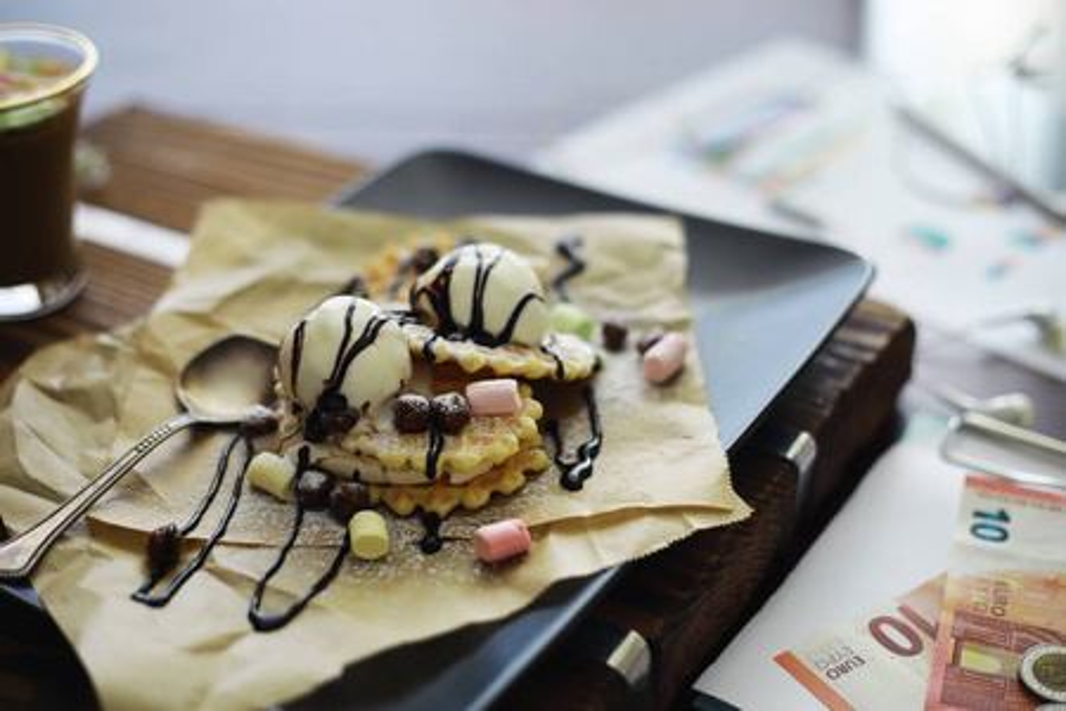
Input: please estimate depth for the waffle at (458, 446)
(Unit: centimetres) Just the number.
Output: 63.9
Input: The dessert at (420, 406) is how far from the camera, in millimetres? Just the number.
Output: 643
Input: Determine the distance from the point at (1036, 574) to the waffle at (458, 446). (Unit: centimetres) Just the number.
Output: 21.5
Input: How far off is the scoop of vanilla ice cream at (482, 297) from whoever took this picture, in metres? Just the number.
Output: 0.684
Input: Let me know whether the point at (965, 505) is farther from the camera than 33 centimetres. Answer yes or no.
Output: yes
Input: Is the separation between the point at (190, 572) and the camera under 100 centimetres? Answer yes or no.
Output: yes
